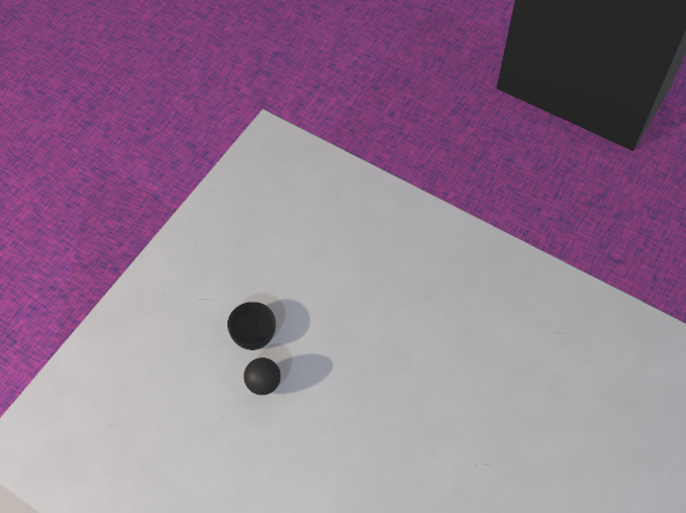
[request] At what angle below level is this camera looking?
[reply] Approximately 60°
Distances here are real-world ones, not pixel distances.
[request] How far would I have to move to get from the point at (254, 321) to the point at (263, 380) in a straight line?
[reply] Approximately 10 centimetres
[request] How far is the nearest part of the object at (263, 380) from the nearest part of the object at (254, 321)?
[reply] Approximately 2 centimetres
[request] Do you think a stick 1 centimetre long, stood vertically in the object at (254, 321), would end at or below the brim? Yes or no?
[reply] Yes
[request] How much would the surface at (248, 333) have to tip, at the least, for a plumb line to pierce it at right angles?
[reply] Approximately 0°
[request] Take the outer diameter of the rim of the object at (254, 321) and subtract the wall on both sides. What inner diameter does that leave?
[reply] Approximately 5 centimetres
